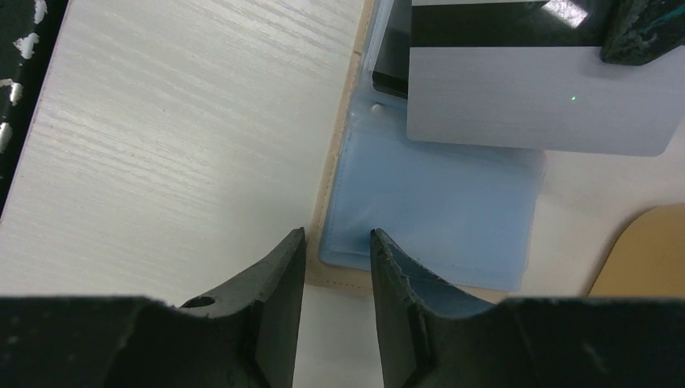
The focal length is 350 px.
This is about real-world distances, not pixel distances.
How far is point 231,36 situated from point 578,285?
0.701 ft

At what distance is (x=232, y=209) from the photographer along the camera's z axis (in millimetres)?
146

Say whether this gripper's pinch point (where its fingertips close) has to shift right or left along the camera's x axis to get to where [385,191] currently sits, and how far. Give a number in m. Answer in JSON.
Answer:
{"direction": "right", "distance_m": 0.021}

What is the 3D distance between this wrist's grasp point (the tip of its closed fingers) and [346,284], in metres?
0.027

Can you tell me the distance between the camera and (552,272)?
0.186 metres

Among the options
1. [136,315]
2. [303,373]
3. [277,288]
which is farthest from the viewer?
[303,373]

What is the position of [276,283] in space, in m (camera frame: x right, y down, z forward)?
(-0.016, 0.022, 0.086)

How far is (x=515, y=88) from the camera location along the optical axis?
0.116m

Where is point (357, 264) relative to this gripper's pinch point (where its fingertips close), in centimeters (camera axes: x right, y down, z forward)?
(0.9, 1.3, 0.3)

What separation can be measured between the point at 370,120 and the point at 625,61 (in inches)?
3.25

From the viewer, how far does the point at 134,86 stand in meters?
0.130

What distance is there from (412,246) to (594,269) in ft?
0.380

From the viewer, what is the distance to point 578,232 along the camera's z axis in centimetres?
18.5

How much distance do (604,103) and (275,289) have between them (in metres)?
0.116

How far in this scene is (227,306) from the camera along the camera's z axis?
0.068m

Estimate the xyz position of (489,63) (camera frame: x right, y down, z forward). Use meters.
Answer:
(0.049, -0.043, 0.114)

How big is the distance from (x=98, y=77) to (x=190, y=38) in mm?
36

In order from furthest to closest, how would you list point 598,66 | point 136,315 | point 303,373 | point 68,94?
point 303,373
point 68,94
point 598,66
point 136,315

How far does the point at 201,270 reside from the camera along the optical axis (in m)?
0.147

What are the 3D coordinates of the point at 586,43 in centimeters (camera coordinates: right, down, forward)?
(7.3, -4.5, 10.3)

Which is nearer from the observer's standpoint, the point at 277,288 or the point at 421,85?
the point at 277,288

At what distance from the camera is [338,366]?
0.169 m

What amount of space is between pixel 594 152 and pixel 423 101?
2.41 inches

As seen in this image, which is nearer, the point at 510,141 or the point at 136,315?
the point at 136,315

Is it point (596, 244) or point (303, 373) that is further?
point (596, 244)

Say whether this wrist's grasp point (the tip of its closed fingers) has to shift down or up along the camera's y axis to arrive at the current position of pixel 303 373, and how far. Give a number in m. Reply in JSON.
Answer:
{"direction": "down", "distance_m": 0.068}

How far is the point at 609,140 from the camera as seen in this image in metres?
0.116
